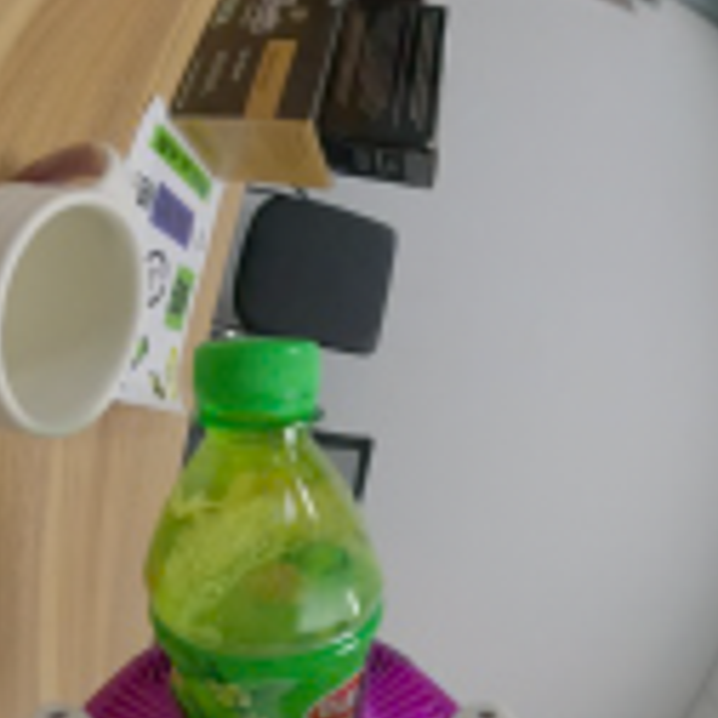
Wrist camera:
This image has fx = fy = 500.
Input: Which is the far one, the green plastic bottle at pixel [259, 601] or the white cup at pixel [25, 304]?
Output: The white cup.
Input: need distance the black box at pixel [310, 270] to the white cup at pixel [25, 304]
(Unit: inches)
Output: 43.2 in.
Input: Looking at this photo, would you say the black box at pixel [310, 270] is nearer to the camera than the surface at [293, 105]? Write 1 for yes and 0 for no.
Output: 0
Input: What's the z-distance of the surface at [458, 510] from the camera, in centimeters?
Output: 138.4 cm.
